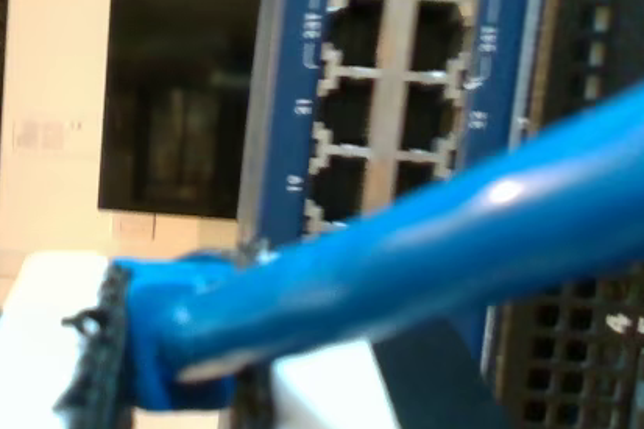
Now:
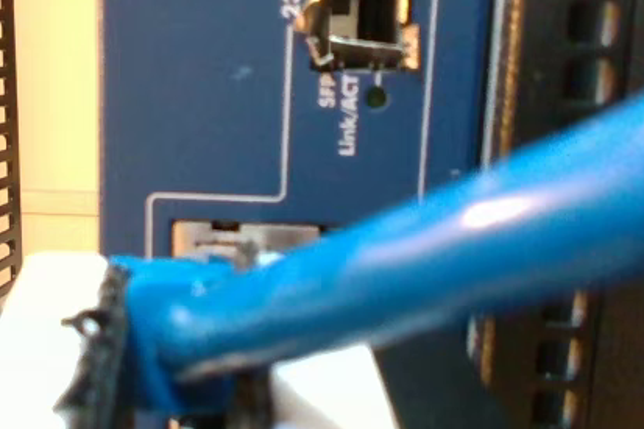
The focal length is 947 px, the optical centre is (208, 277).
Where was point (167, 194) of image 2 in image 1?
out of view
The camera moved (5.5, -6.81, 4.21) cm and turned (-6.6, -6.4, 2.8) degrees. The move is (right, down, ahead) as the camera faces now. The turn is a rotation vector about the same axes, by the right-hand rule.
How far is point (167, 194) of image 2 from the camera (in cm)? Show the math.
Match in image 1: out of view, so can't triangulate
Depth by eye ≈ 12.1 cm
